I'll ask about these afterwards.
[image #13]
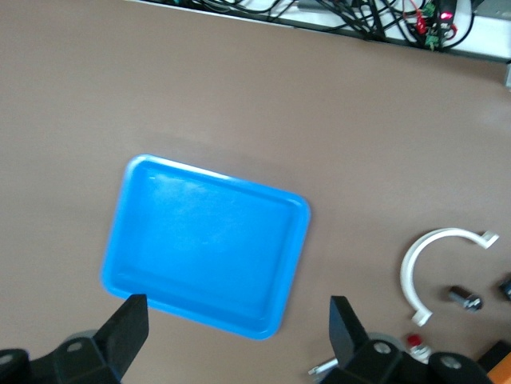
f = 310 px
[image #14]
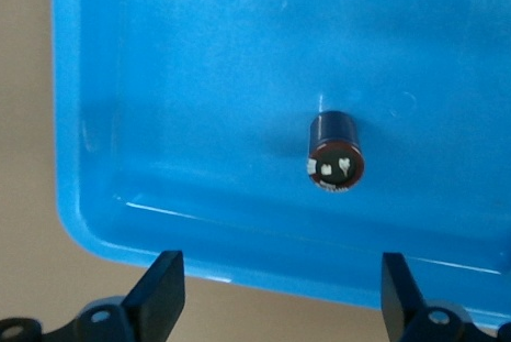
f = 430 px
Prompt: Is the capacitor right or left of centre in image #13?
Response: Right.

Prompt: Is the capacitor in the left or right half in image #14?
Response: Right.

